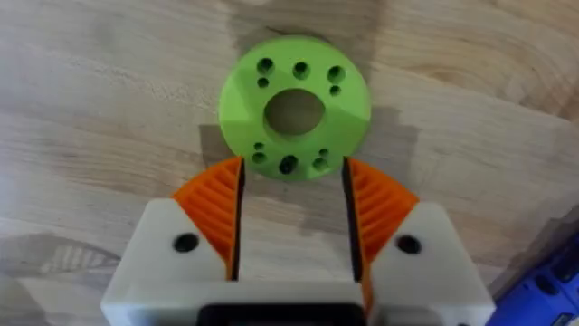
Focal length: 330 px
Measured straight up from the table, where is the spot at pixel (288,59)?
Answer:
20 mm.
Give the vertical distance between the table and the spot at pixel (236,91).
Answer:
20 mm.
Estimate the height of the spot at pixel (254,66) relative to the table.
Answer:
19 mm.
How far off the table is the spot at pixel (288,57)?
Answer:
20 mm.
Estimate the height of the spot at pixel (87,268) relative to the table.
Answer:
0 mm.
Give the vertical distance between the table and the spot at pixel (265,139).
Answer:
20 mm.
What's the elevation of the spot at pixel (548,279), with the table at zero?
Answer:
25 mm.
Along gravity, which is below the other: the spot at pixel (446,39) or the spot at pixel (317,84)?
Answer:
The spot at pixel (446,39).
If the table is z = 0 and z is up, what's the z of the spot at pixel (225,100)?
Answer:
19 mm.
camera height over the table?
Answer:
198 mm.
